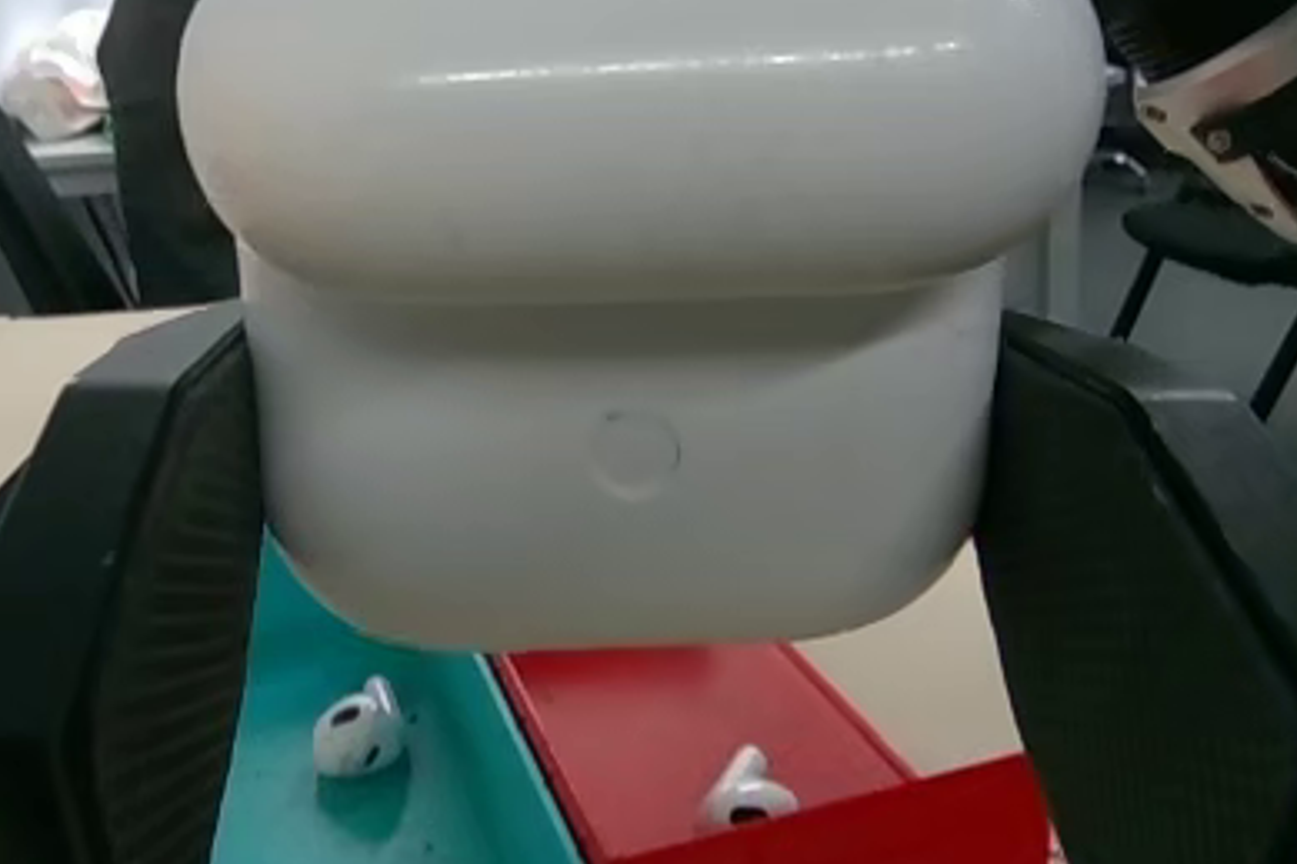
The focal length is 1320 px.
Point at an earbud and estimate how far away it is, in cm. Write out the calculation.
Location: (361, 738)
Opposite edges: (314, 756), (397, 714)
Span in pixels = √((397 − 314)² + (756 − 714)²) = 93 px
Physical span ≈ 2.1 cm
Depth = focal length × physical span ÷ span in pixels = 1320 × 2.1 ÷ 93 = 29.8 cm
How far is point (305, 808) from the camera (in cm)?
29.4
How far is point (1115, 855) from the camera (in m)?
0.07
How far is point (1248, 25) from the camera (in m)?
0.23
